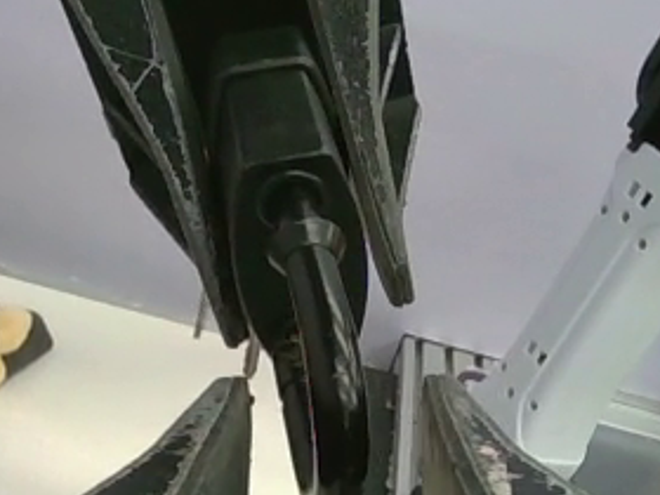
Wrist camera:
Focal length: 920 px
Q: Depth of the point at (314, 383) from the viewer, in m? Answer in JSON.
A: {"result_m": 0.138}
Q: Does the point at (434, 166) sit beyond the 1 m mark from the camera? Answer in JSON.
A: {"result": false}
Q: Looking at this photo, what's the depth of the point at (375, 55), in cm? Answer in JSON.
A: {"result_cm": 19.6}
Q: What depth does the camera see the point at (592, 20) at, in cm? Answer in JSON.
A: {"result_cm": 73.6}
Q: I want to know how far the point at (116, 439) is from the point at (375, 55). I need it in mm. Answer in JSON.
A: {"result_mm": 537}
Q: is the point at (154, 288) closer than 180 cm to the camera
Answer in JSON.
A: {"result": true}
